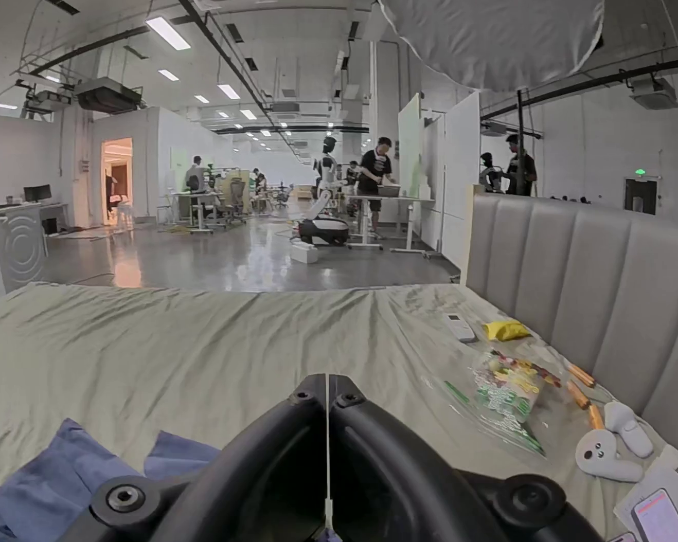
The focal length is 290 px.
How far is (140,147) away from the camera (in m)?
5.632

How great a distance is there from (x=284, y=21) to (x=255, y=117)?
2731 millimetres

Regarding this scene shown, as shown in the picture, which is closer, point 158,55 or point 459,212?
point 459,212

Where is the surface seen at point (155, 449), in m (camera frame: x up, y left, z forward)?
(-0.267, 0.264, 0.321)

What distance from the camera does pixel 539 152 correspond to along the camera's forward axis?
6829mm

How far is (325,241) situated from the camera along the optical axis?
4021mm

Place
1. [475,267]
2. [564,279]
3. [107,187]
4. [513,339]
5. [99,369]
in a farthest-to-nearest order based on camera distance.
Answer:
[107,187] → [475,267] → [513,339] → [564,279] → [99,369]

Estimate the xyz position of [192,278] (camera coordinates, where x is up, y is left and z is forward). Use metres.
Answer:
(-0.095, 1.484, 2.717)

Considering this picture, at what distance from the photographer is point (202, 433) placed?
1.239 ft

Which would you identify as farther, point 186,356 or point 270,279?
point 270,279

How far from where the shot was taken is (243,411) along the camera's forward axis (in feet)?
1.445

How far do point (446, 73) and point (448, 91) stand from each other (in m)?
6.426

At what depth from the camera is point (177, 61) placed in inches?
203.06

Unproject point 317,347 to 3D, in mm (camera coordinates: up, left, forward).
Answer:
(-175, 49, 655)

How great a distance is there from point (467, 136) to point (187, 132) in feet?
23.639

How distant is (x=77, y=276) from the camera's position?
250.5cm

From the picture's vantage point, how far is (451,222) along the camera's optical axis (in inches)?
121.14

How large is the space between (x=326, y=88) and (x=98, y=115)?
632.1cm

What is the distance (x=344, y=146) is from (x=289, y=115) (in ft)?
5.848

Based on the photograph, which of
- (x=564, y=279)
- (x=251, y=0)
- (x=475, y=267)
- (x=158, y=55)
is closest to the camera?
(x=564, y=279)

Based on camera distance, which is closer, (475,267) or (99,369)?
(99,369)

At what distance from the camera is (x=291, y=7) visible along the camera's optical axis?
14.698 feet

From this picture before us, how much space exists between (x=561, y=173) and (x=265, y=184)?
8065 millimetres
